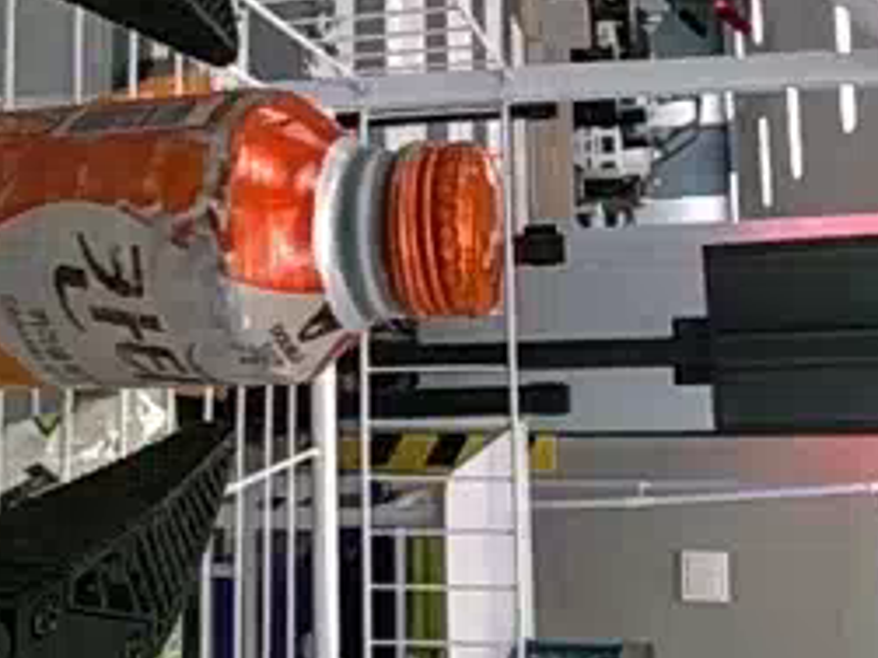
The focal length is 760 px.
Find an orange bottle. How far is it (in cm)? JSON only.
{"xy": [152, 243], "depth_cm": 14.3}
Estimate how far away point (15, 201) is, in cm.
14.9
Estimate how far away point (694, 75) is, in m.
0.38
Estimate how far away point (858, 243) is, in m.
1.29
